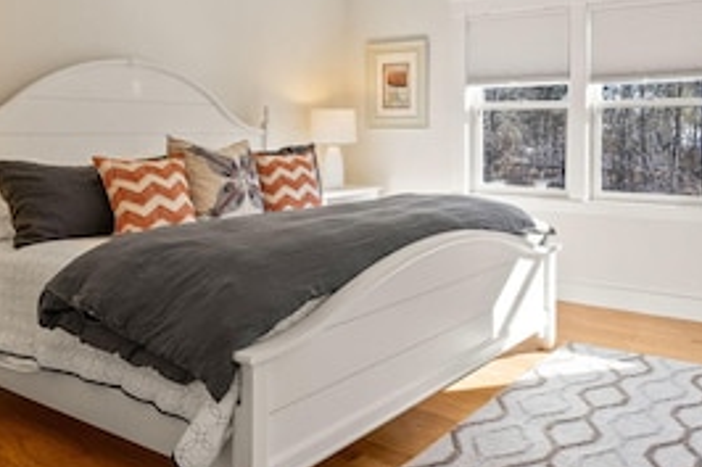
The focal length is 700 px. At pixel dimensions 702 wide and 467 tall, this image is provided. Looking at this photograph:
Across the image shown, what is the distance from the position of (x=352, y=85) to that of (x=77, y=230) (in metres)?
2.71

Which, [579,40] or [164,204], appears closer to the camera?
[164,204]

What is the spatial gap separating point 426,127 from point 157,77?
1908 mm

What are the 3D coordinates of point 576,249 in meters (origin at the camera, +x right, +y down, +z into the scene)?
(1.53, 0.10, 4.55)

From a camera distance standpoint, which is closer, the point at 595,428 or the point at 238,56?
the point at 595,428

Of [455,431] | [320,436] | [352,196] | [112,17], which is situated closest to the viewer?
[320,436]

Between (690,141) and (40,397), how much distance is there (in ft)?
11.7

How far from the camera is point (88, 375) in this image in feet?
8.74

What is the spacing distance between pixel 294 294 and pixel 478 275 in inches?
45.0

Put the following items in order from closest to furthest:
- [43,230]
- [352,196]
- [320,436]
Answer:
[320,436] < [43,230] < [352,196]

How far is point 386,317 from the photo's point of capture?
8.40 ft

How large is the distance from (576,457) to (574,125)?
252cm

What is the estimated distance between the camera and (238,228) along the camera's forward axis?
9.26 feet

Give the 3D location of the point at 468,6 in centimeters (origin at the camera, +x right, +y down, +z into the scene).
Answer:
(85, -163, 479)

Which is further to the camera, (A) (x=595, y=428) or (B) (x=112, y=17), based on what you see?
(B) (x=112, y=17)

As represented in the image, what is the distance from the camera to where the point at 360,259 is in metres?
2.46

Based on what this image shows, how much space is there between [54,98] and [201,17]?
1116 millimetres

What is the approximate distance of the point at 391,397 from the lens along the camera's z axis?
104 inches

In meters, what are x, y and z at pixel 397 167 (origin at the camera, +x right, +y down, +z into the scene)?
(0.39, -0.53, 5.43)

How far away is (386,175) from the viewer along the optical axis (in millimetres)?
5511

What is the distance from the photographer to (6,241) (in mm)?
3441

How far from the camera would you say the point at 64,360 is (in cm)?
276

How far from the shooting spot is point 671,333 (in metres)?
3.83
